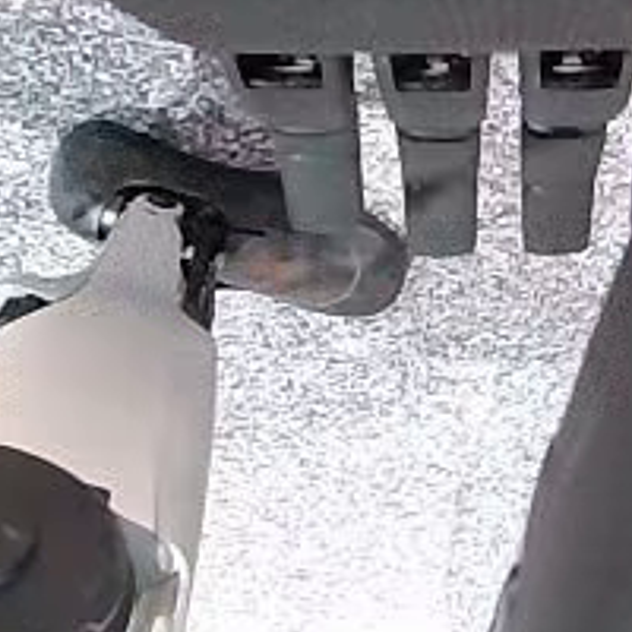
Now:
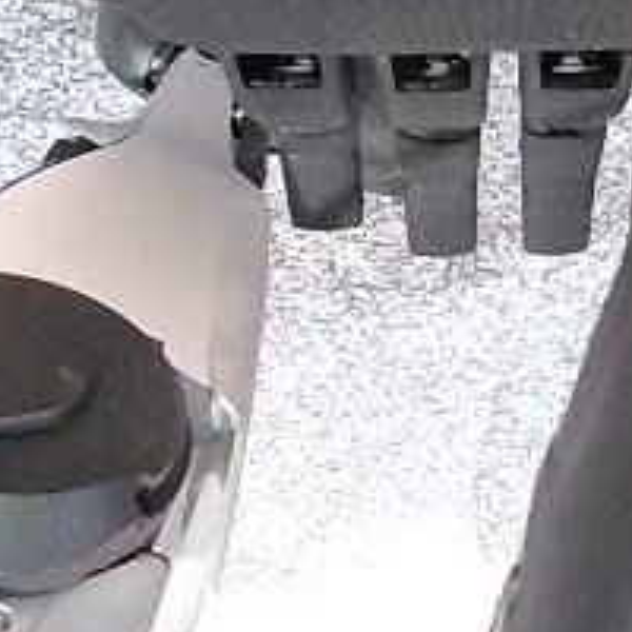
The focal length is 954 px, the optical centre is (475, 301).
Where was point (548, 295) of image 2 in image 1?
[501, 398]
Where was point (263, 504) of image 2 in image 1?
[236, 616]
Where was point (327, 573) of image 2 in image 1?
out of view
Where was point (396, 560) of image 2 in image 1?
out of view
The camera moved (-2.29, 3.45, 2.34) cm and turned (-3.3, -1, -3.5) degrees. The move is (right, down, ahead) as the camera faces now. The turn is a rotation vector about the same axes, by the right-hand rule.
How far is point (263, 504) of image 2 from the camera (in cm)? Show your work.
Same point in image 1: (236, 616)
Lens distortion: small
With the camera's turn undone = (236, 616) rotated by (3.3, 1, 3.5) degrees = (241, 541)
Parallax in y = 541 - 504 = 37 px
Pixels from centre = 541 - 301 = 240 px
Depth = (focal length * move down - pixels from centre * move ahead) / parallax = (954 * 3.45 - 240 * 2.34) / 37 = (3291.3 - 561.6) / 37 = 2729.7 / 37 = 73.8 cm
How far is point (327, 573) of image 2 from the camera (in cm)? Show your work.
Same point in image 1: out of view, so can't triangulate
Estimated depth: about 76.5 cm
